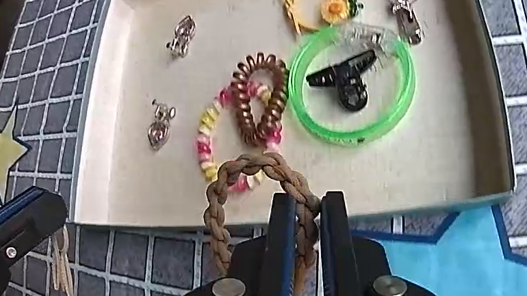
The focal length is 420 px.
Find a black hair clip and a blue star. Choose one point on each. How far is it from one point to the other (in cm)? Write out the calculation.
Black hair clip: pixel (343, 76), depth ≈ 24.1 cm
Blue star: pixel (469, 265), depth ≈ 19.8 cm
Difference in the image plane ≈ 12.0 cm
Depth difference = 24.1 − 19.8 = 4.3 cm
Straight-line distance = √(difference in the image plane² + depth difference²) = √(12.0² + 4.3²) = 12.7 cm
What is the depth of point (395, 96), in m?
0.24
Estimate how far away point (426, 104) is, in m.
0.23
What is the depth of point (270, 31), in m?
0.29
